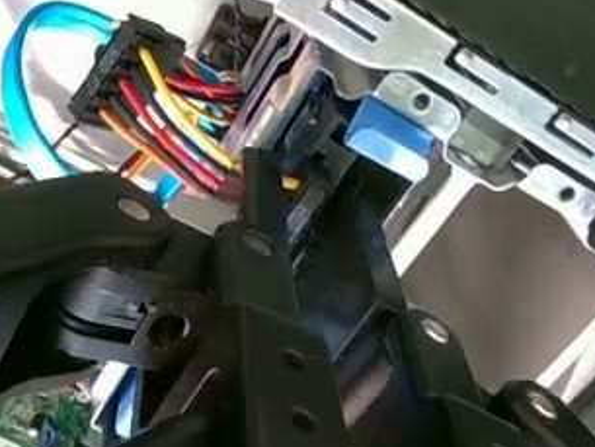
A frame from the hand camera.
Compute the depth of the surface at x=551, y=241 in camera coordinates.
The surface at x=551, y=241 sits about 213 millimetres away.
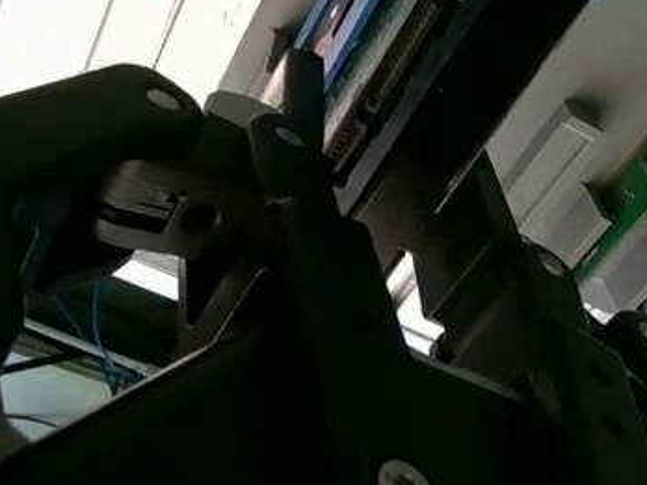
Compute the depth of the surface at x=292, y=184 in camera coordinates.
The surface at x=292, y=184 sits about 102 millimetres away.
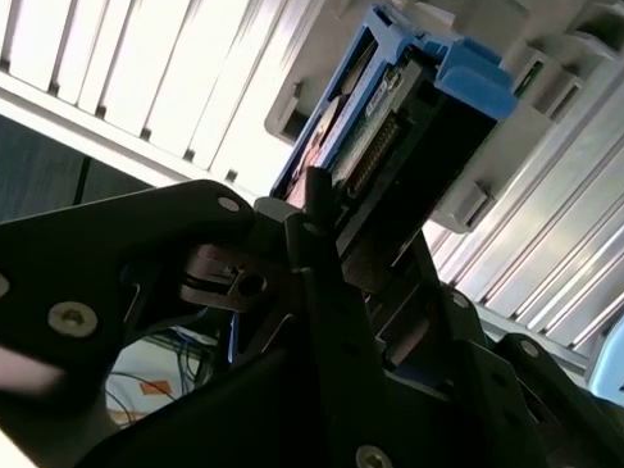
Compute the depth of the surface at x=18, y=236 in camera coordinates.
The surface at x=18, y=236 sits about 80 millimetres away.
